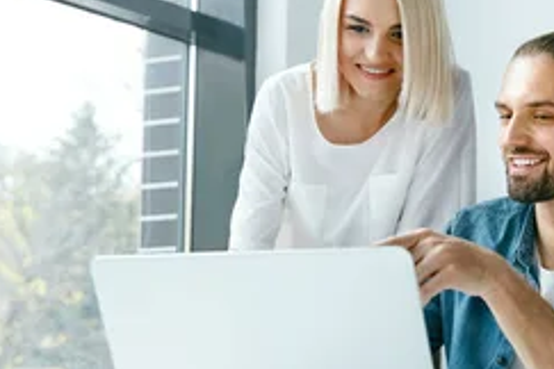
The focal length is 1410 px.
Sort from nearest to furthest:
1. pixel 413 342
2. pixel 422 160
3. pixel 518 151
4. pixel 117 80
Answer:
pixel 413 342 < pixel 518 151 < pixel 422 160 < pixel 117 80

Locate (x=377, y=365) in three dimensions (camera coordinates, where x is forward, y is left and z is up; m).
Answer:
(1.19, -0.08, -0.15)

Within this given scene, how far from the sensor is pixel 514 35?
3.41m

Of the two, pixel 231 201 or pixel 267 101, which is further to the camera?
pixel 231 201

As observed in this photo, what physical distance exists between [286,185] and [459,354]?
71 cm

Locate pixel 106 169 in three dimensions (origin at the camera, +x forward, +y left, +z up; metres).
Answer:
(3.10, 0.37, 0.03)

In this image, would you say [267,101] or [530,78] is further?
[267,101]

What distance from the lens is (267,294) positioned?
1.22 m

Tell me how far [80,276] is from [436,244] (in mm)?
1738

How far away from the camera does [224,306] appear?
1.25m

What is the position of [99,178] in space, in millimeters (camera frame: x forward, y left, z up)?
(3084, 377, 14)

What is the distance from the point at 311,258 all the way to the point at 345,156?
1253 millimetres

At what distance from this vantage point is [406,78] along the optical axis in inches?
89.9

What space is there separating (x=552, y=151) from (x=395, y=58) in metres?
0.54

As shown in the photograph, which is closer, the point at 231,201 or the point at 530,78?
the point at 530,78

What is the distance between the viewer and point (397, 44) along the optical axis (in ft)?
7.64

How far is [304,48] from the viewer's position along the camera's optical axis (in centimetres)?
342

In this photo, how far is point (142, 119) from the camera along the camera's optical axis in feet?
10.6

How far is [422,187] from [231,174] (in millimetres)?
1024

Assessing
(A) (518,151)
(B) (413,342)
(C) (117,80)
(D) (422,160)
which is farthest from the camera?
(C) (117,80)

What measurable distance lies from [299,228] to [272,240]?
5 cm

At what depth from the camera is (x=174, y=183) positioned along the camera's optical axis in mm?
3313

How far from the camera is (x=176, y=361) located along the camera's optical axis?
131cm
